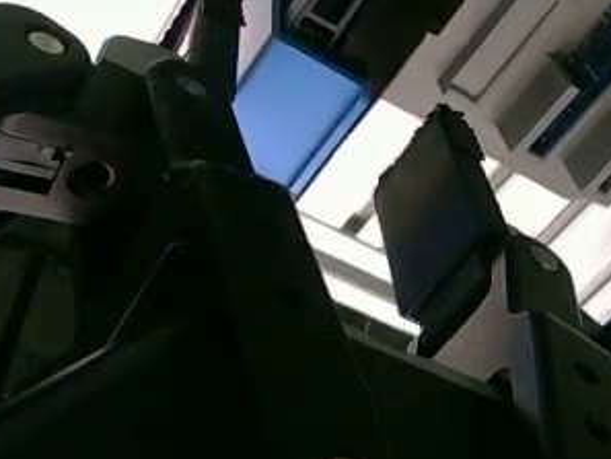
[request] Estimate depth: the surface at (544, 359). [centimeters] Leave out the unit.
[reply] 9.5
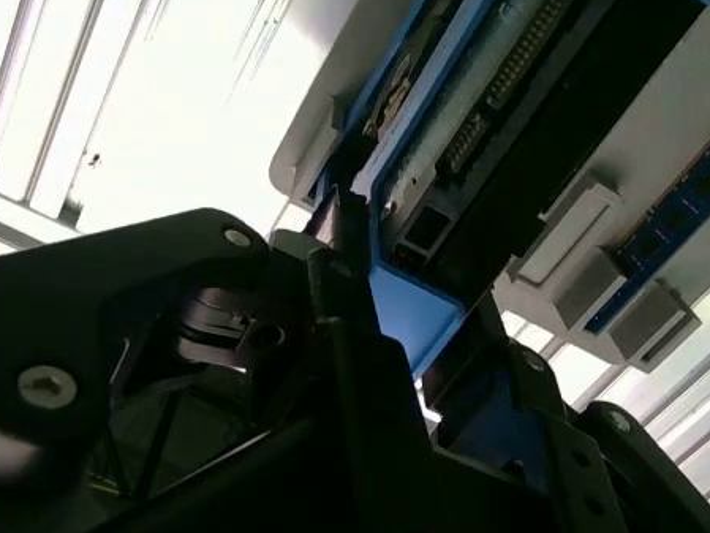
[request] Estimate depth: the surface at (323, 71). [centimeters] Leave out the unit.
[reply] 24.9
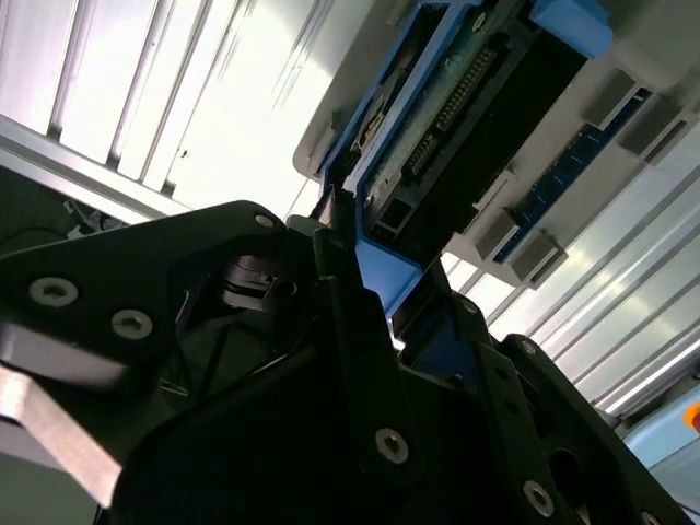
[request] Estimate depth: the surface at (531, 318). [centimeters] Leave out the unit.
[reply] 37.1
